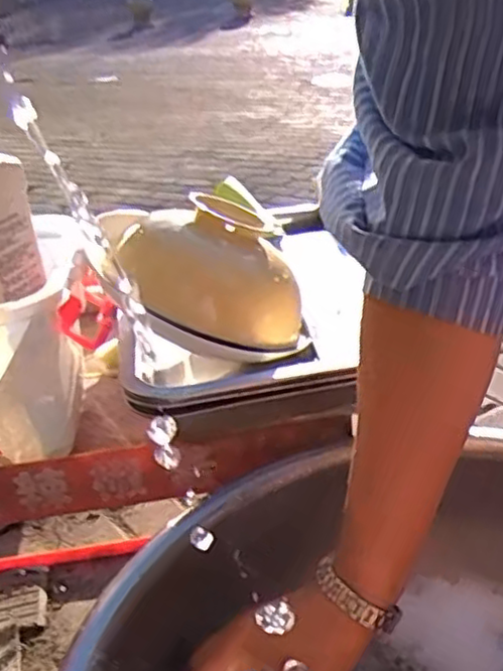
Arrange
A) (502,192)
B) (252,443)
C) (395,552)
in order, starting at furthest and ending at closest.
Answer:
(252,443), (395,552), (502,192)

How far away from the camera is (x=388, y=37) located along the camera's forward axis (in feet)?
1.02

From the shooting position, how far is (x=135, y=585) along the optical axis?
1.404ft

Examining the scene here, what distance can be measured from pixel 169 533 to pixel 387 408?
0.575ft

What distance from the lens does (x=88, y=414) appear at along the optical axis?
0.61 m

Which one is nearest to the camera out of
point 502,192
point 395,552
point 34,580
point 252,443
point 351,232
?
point 502,192

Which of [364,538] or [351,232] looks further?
[364,538]

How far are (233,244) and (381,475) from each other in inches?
8.99

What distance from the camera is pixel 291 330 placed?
559 millimetres

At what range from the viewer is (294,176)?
2906 millimetres

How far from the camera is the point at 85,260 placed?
549mm

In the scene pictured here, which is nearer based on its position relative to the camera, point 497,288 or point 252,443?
point 497,288

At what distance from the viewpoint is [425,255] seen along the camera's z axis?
0.31m

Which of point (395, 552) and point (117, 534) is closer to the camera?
point (395, 552)

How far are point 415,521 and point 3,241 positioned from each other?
14.79 inches

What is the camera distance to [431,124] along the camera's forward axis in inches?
12.49

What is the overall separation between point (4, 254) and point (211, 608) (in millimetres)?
313

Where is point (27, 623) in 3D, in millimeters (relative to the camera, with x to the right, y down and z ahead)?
(-294, 380, 917)

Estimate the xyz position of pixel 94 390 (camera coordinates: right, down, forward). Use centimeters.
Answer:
(-14.4, 5.2, 65.7)

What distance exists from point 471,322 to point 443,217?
0.243ft

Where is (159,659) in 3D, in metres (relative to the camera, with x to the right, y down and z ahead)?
(-0.056, 0.200, 0.424)

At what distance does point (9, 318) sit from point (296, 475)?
8.61 inches

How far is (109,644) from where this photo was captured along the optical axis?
1.300 ft
